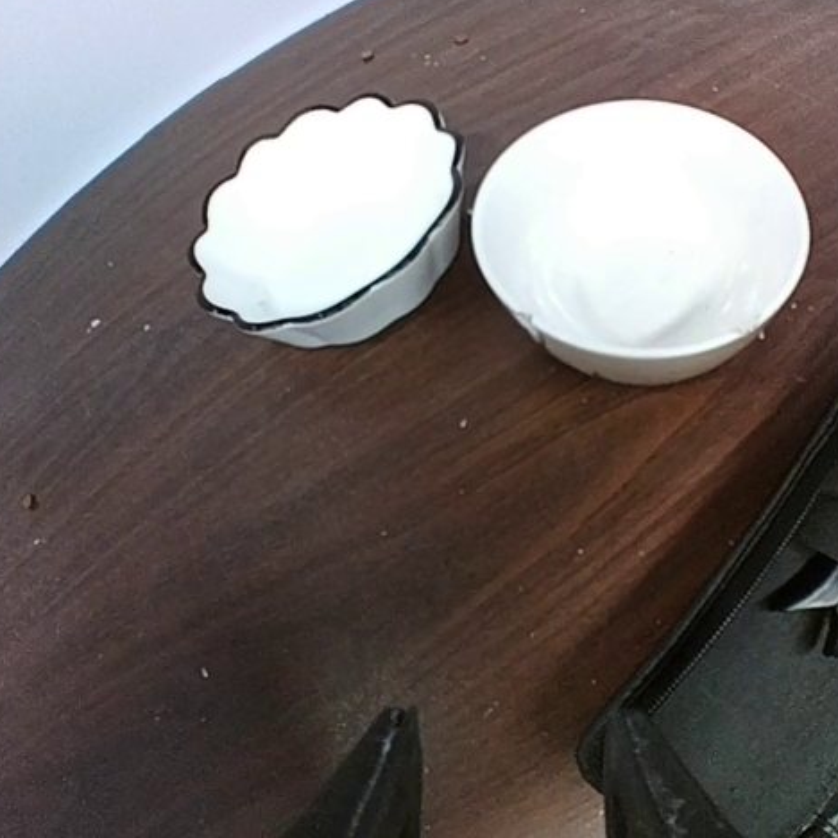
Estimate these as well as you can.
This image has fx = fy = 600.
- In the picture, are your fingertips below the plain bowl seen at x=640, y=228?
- yes
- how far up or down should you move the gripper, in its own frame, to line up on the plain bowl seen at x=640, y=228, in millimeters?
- 63 millimeters up
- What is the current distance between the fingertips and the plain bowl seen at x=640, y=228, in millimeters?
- 214 millimeters
